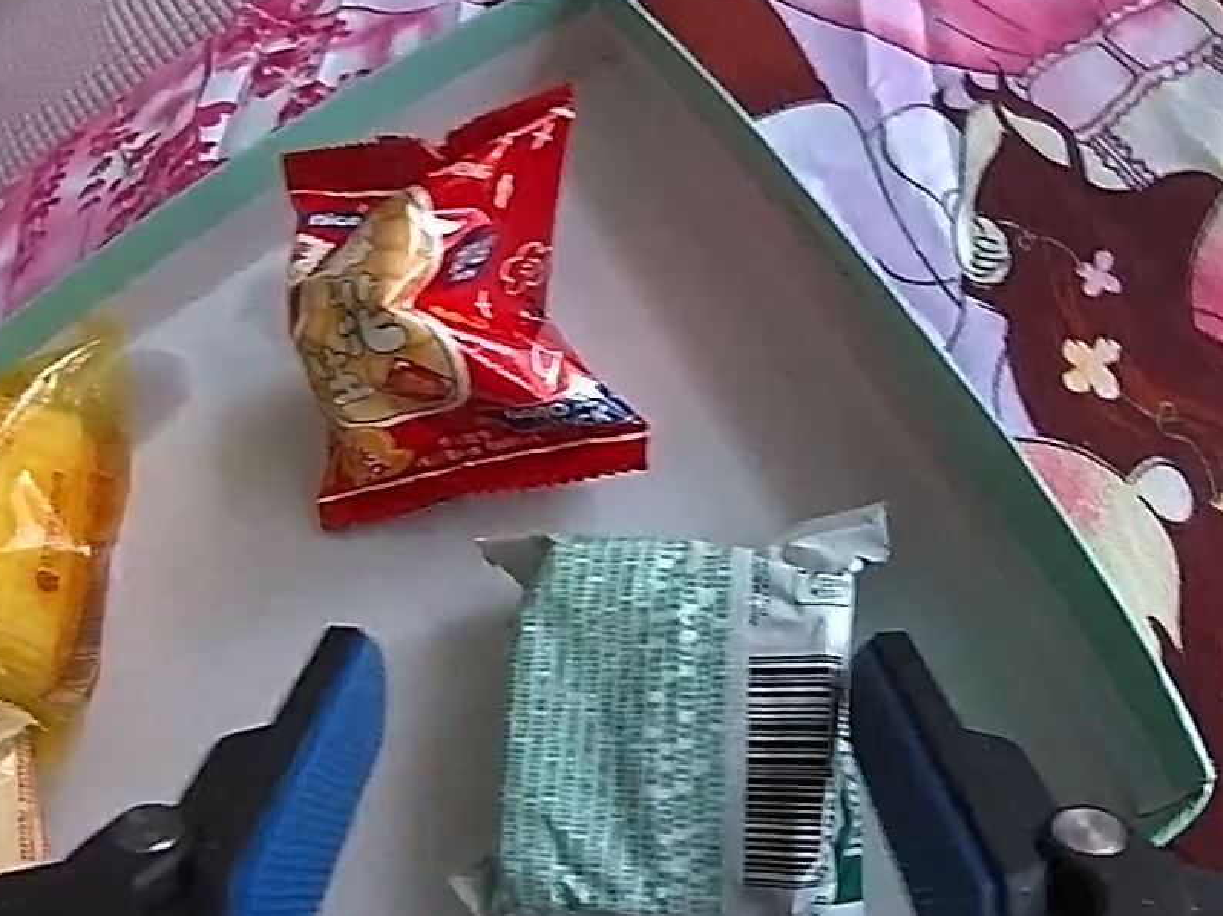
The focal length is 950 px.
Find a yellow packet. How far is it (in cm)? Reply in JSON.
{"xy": [16, 523], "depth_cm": 18.0}
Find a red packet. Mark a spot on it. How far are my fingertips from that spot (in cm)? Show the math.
Where the fingertips would meet: at (615, 656), depth ≈ 12.9 cm
Red packet: at (440, 371), depth ≈ 16.2 cm
Forward = object depth - fingertip depth = 16.2 - 12.9 = 3.3 cm
Right of the fingertips ≈ -3.0 cm
Down from the fingertips ≈ -4.1 cm
Straight-line distance = √(forward² + right² + down²) = √(3.3² + (-3.0)² + (-4.1)²) = 6.1 cm
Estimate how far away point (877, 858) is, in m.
0.132
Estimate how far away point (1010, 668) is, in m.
0.138
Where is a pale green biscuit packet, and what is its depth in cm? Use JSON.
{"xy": [679, 765], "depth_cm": 12.4}
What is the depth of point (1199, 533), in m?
0.139
